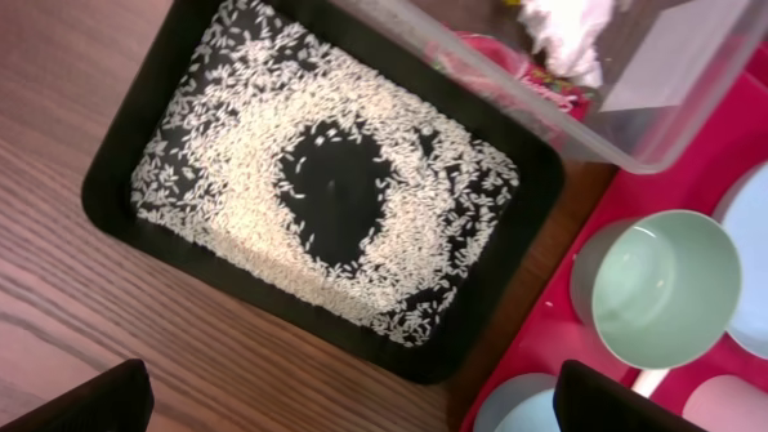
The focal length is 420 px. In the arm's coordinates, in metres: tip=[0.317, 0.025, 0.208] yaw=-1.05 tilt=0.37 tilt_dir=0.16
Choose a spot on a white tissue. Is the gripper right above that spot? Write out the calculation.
White tissue: pixel (566, 23)
Going straight down, the gripper lands at: (315, 247)
Error right in the picture ~ 0.161 m
Error up in the picture ~ 0.153 m
Picture right, in the arm's axes = (cos(yaw), sin(yaw)) = (cos(-1.05), sin(-1.05)) = (0.498, -0.867)
Picture up, in the arm's axes = (-sin(yaw), cos(yaw)) = (0.867, 0.498)
Move = error right * picture right + error up * picture up = 0.161 * (0.498, -0.867) + 0.153 * (0.867, 0.498) = (0.213, -0.063) m
New position = tip + move = (0.317, 0.025) + (0.213, -0.063) = (0.530, -0.038) m
Length of the move = sqrt(0.213**2 + (-0.063)**2) = 0.222 m
Lined up (within 0.02 m)? 0.222 >= 0.02, so no
